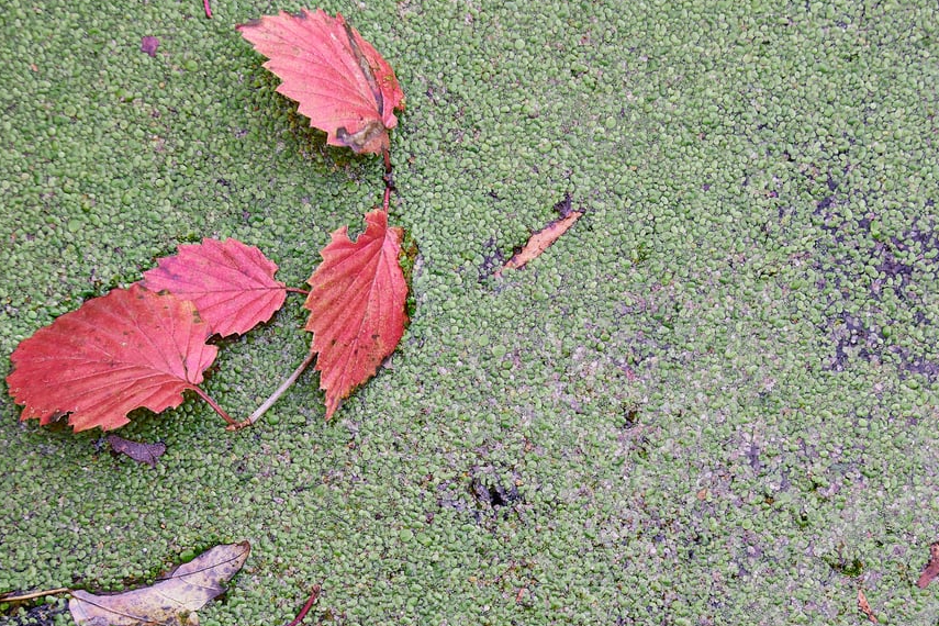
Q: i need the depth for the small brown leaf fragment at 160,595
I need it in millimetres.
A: Depth: 288 mm.
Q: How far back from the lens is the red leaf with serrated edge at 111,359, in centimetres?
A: I'd say 27.7 cm.
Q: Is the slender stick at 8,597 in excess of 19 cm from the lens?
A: yes
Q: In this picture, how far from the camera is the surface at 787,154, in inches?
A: The camera is 12.2 in from the surface at 787,154.
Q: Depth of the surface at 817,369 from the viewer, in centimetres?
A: Its depth is about 30.5 cm.
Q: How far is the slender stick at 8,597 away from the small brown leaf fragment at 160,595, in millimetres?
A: Around 42 mm.
